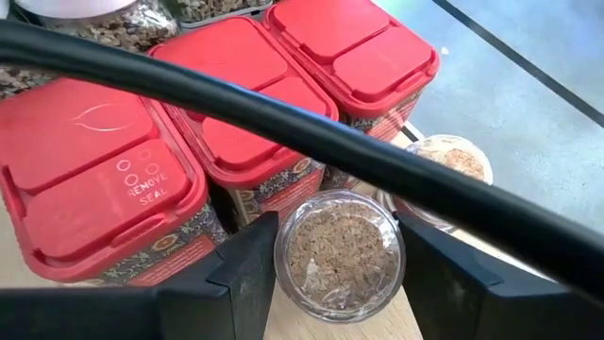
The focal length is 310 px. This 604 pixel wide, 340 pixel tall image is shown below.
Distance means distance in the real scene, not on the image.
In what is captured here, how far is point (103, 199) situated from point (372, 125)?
88 millimetres

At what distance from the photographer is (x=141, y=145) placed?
87 mm

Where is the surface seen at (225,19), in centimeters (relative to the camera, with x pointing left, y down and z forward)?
(3.3, -6.0, 12.0)

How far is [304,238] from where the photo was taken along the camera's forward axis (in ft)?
0.279

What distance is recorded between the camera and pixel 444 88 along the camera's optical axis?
138.8 centimetres

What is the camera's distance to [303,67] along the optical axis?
0.360 feet

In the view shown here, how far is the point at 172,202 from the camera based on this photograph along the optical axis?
84 mm

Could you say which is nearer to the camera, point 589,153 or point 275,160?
point 275,160

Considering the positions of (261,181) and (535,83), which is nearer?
(261,181)

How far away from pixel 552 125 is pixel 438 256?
1676mm

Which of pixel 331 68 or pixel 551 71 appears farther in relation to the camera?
pixel 551 71

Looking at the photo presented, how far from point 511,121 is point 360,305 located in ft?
5.111

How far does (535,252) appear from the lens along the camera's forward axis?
37mm

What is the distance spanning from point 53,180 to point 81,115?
21 millimetres

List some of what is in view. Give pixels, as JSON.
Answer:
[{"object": "black rod", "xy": [311, 127]}]

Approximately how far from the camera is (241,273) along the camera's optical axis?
65mm

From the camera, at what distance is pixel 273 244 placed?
0.092 meters

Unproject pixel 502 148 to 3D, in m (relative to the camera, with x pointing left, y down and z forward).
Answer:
(-0.816, -0.092, 1.268)
